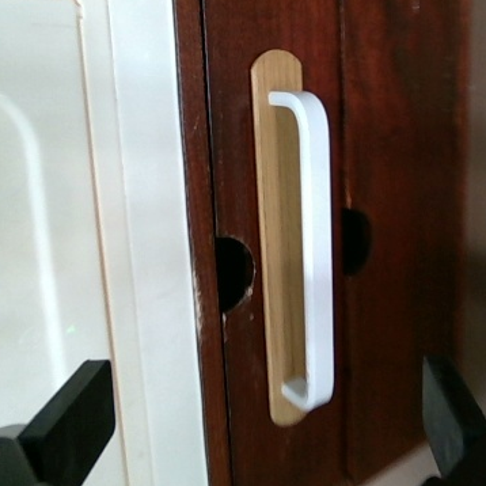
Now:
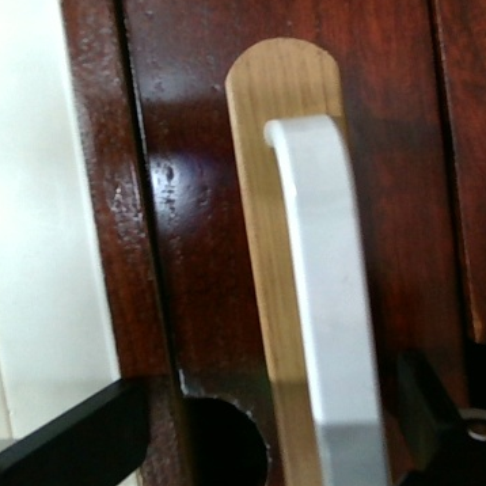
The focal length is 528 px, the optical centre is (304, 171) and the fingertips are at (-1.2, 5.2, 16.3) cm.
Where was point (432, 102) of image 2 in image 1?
[337, 88]
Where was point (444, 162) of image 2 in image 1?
[339, 118]
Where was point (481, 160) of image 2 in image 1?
[355, 119]
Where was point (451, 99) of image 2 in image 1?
[345, 88]
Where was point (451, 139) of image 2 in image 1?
[343, 107]
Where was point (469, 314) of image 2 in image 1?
[345, 195]
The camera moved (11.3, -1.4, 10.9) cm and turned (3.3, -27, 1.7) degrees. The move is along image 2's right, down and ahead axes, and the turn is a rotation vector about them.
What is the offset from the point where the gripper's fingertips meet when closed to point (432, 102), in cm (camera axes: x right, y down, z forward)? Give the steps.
Same point in image 1: (337, 88)
Lens distortion: small
Corrected for the turn = (337, 88) rotated by (-3.3, 27, -1.7) degrees = (612, 104)
Disparity in x = 612 - 432 = 180 px
Pixels from centre = 612 - 304 = 308 px
Depth = (focal length × move right - pixels from centre × move ahead) / disparity = (528 × 11.3 - 308 × 10.9) / 180 = (5966.4 - 3357.2) / 180 = 2609.2 / 180 = 14.5 cm
Right of the camera = (x - centre x) × depth / focal length = (432 - 304) × 14.5 / 528 = 3.5 cm
Down from the camera = (y - centre y) × depth / focal length = (102 - 171) × 14.5 / 528 = -1.9 cm
From the fingertips = (right, down, depth) - fingertips = (3.5, -1.9, 14.5) - (-1.2, 5.2, 16.3) = (4.7, -7.1, -1.8) cm
Would the fingertips close on that exact spot? no
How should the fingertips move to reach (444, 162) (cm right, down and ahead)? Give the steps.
Same point in image 1: (339, 118)
Lens distortion: small
Corrected for the turn = (339, 118) rotated by (-3.3, 27, -1.7) degrees = (616, 138)
Disparity in x = 616 - 444 = 172 px
Pixels from centre = 616 - 304 = 312 px
Depth = (focal length × move right - pixels from centre × move ahead) / disparity = (528 × 11.3 - 312 × 10.9) / 172 = (5966.4 - 3400.8) / 172 = 2565.6 / 172 = 14.9 cm
Right of the camera = (x - centre x) × depth / focal length = (444 - 304) × 14.9 / 528 = 4.0 cm
Down from the camera = (y - centre y) × depth / focal length = (162 - 171) × 14.9 / 528 = -0.3 cm
From the fingertips = (right, down, depth) - fingertips = (4.0, -0.3, 14.9) - (-1.2, 5.2, 16.3) = (5.2, -5.5, -1.4) cm
Would the fingertips close on that exact spot? no
